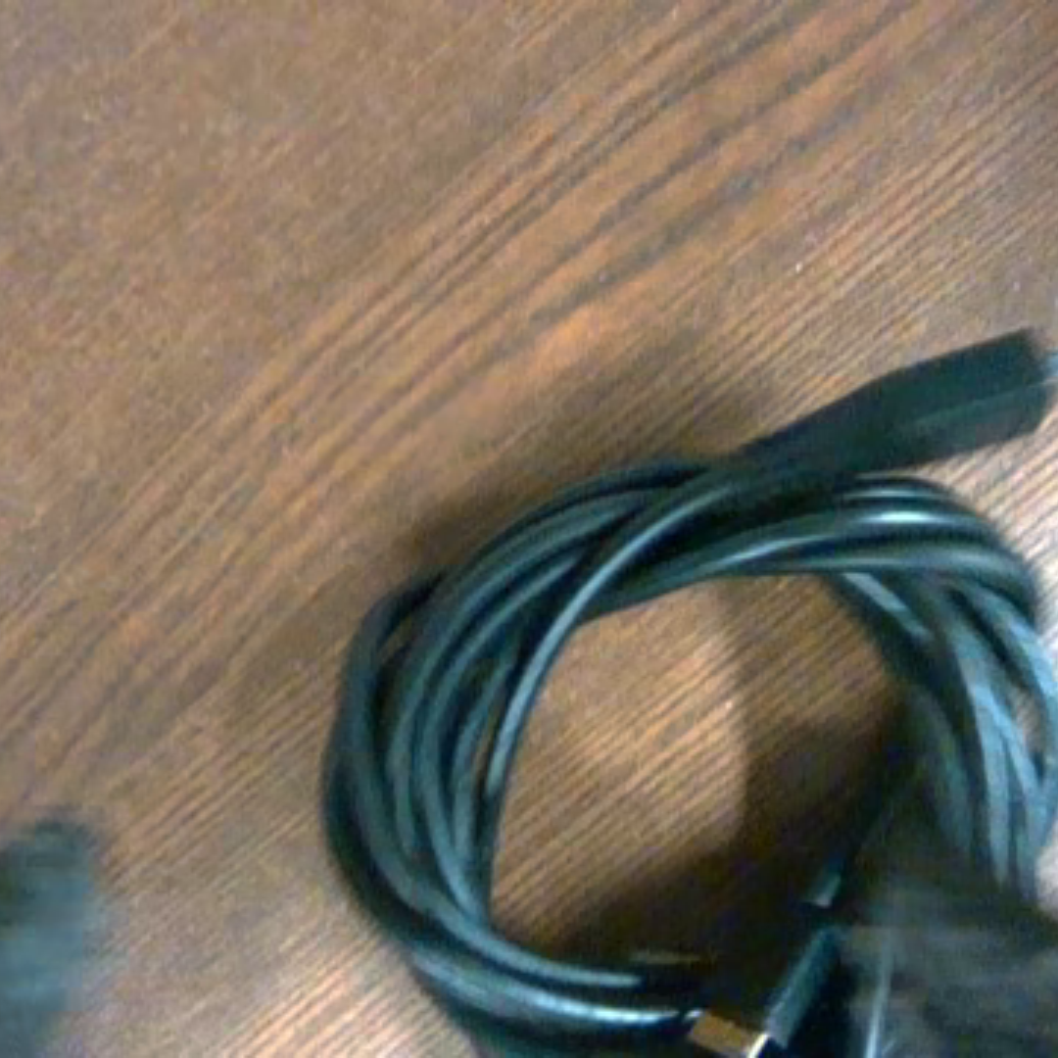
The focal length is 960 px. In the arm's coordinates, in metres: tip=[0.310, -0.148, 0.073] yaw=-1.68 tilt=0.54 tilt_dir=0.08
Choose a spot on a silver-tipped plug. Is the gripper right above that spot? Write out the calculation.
Silver-tipped plug: at (1003, 383)
Where the gripper would land: (551, 747)
Gap right in the picture ≈ 0.069 m
Gap up in the picture ≈ 0.060 m
Picture right, in the arm's axes = (cos(yaw), sin(yaw)) = (cos(-1.68), sin(-1.68)) = (-0.109, -0.994)
Picture up, in the arm's axes = (-sin(yaw), cos(yaw)) = (0.994, -0.109)
Move = gap right · picture right + gap up · picture up = 0.069 · (-0.109, -0.994) + 0.060 · (0.994, -0.109) = (0.052, -0.075) m
Target = tip + move = (0.310, -0.148) + (0.052, -0.075) = (0.362, -0.223) m
Distance to move = √(0.052² + (-0.075)²) = 0.091 m
Lined up (within 0.02 m)? 0.091 ≥ 0.02, so no
